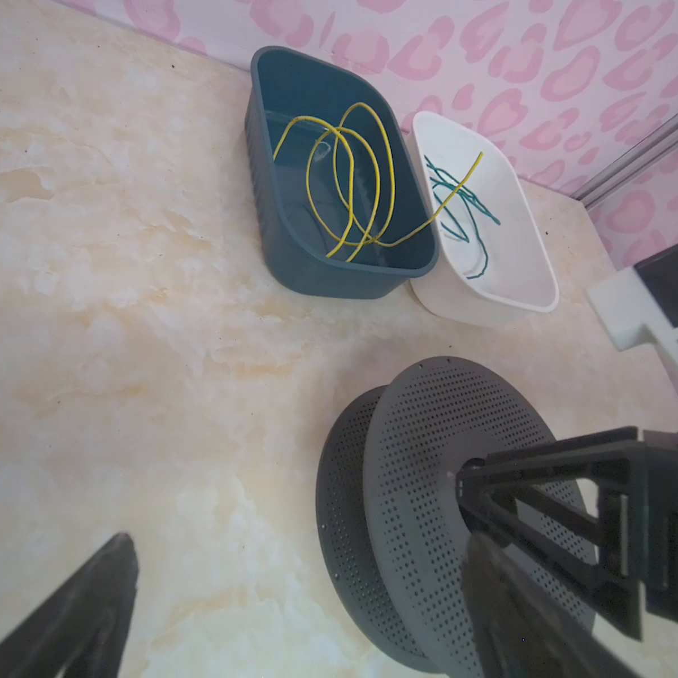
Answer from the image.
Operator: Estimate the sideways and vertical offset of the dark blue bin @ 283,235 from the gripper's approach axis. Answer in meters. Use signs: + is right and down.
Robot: -0.006, -0.024
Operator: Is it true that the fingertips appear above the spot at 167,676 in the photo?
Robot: yes
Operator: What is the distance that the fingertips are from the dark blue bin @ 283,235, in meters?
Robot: 0.232
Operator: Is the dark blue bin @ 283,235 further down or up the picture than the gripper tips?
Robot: up
